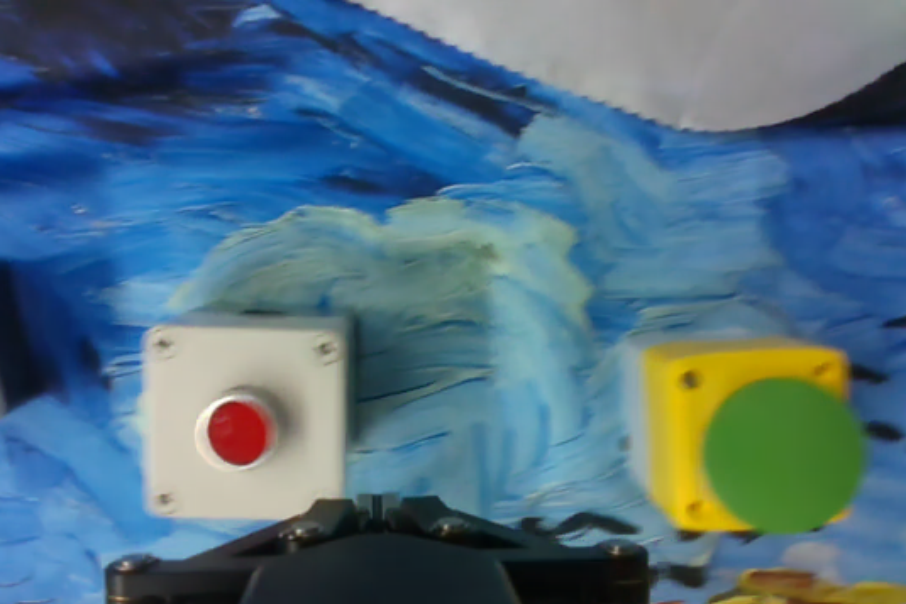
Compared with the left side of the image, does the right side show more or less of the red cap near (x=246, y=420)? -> less
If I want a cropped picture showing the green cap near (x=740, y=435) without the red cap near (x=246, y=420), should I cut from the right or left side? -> left
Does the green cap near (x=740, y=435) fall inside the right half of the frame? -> yes
